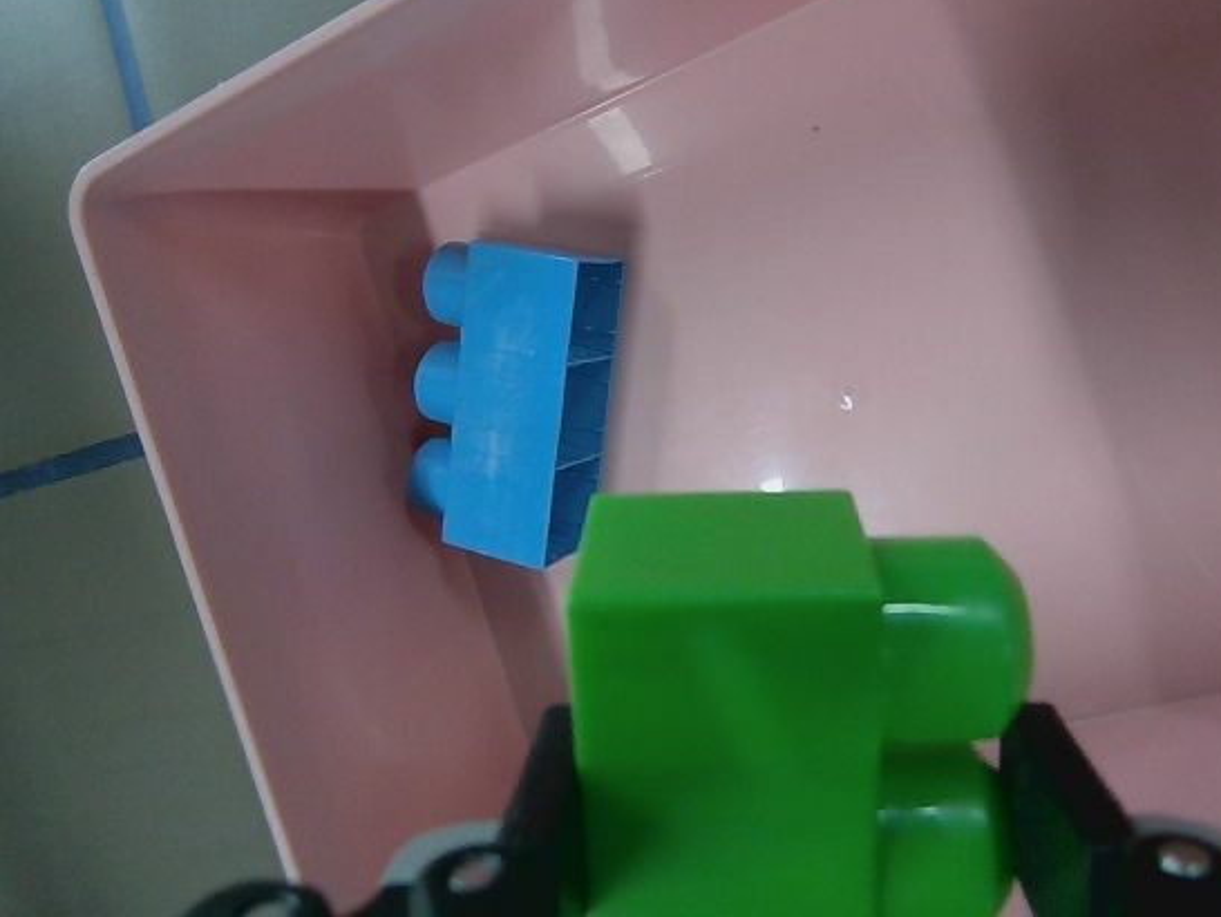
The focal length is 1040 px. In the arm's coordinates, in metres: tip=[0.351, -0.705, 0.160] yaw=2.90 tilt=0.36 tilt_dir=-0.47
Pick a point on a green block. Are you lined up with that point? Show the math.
Green block: pixel (739, 696)
Where the gripper would land: (796, 754)
Gap right in the picture ≈ 0.002 m
Gap up in the picture ≈ 0.020 m
Picture right, in the arm's axes = (cos(yaw), sin(yaw)) = (cos(2.90), sin(2.90)) = (-0.971, 0.239)
Picture up, in the arm's axes = (-sin(yaw), cos(yaw)) = (-0.239, -0.971)
Move = gap right * picture right + gap up * picture up = 0.002 * (-0.971, 0.239) + 0.020 * (-0.239, -0.971) = (-0.007, -0.019) m
Goal = tip + move = (0.351, -0.705) + (-0.007, -0.019) = (0.344, -0.724) m
Distance to move = sqrt((-0.007)^2 + (-0.019)^2) = 0.02025 m
Lined up (within 0.02 m)? 0.02025 >= 0.02, so no
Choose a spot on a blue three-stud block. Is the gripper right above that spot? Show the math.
Blue three-stud block: pixel (519, 403)
Where the gripper would land: (796, 754)
Gap right in the picture ≈ -0.119 m
Gap up in the picture ≈ 0.048 m
Picture right, in the arm's axes = (cos(yaw), sin(yaw)) = (cos(2.90), sin(2.90)) = (-0.971, 0.239)
Picture up, in the arm's axes = (-sin(yaw), cos(yaw)) = (-0.239, -0.971)
Move = gap right * picture right + gap up * picture up = -0.119 * (-0.971, 0.239) + 0.048 * (-0.239, -0.971) = (0.104, -0.075) m
Goal = tip + move = (0.351, -0.705) + (0.104, -0.075) = (0.455, -0.780) m
Distance to move = sqrt(0.104^2 + (-0.075)^2) = 0.128 m
Lined up (within 0.02 m)? 0.128 >= 0.02, so no
